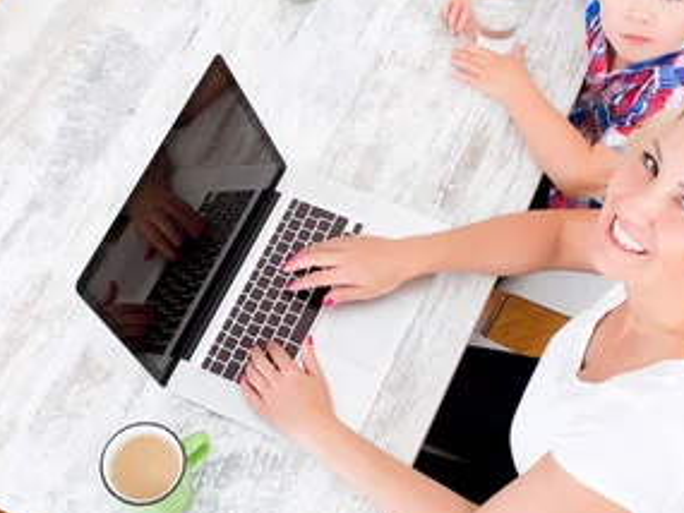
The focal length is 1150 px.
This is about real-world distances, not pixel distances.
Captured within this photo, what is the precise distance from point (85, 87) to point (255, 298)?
0.45m

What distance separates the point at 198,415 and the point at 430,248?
38cm

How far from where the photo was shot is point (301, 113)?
1699 mm

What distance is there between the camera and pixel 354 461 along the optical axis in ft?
4.62

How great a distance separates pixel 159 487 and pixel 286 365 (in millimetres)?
219

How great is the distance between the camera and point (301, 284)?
1.52 metres

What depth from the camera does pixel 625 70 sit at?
5.97ft

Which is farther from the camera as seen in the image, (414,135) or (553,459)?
(414,135)

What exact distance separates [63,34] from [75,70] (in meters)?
0.07

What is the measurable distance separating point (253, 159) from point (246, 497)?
1.52ft

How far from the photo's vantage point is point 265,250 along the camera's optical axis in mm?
1573

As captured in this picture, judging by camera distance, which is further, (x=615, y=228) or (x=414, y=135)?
(x=414, y=135)

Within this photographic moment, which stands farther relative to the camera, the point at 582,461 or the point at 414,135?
the point at 414,135

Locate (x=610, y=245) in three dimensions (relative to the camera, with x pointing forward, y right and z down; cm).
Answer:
(138, 31, -1)

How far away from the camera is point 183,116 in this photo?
155 centimetres

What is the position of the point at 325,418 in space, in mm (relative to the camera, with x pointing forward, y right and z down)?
(1431, -22, 200)

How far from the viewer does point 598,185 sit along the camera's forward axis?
5.46 ft

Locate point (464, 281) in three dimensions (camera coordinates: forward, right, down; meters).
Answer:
(1.59, 0.17, 0.03)

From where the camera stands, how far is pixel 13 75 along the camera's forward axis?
1.74 metres

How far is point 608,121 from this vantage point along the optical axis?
1861 millimetres

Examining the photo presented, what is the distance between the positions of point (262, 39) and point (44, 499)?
768 millimetres
